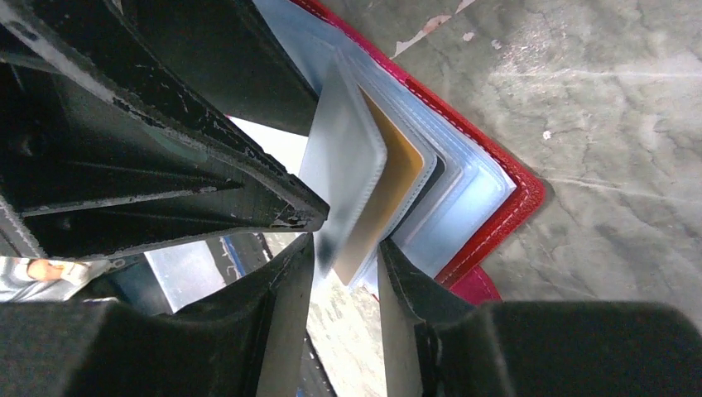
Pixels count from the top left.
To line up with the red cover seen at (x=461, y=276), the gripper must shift right.
